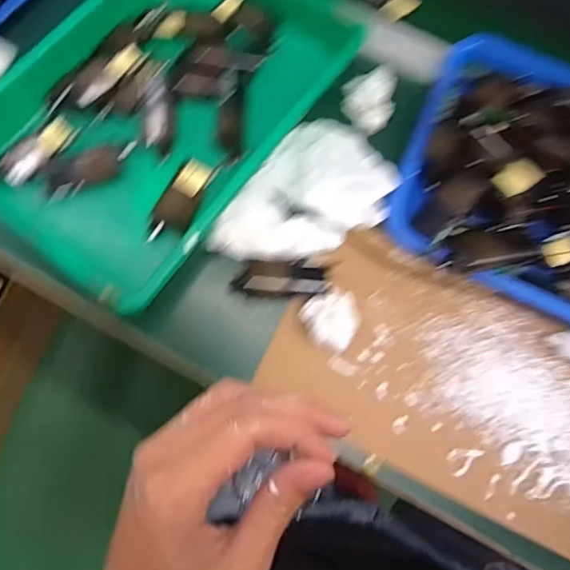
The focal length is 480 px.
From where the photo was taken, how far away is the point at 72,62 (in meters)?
0.460

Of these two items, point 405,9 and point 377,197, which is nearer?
point 377,197

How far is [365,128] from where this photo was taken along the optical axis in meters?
0.510

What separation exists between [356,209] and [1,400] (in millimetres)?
949

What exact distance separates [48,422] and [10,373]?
0.679ft

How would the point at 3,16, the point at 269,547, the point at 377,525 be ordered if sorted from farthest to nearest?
1. the point at 377,525
2. the point at 3,16
3. the point at 269,547

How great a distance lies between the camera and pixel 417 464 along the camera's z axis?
0.456 metres

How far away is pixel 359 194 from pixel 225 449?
0.314 metres

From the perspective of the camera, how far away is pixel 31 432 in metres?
1.168

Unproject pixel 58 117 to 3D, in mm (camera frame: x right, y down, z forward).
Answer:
(-235, -174, 460)

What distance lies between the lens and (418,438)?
45.8cm

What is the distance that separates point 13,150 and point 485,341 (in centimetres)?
48.9

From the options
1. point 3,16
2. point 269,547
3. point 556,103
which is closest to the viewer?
point 269,547

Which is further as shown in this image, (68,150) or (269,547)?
(68,150)

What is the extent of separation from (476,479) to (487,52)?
44.4 centimetres

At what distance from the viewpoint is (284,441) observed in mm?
223

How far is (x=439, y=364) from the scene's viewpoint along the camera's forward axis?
0.478m

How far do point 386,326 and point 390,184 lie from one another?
13.5cm

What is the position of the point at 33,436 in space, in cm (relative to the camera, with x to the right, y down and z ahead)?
(-61.4, 35.9, 117.3)

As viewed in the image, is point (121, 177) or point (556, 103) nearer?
point (121, 177)

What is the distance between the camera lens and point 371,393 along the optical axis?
18.04 inches

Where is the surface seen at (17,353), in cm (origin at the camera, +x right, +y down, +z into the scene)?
(-59.8, 14.7, 104.8)

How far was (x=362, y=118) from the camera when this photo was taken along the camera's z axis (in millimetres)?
506
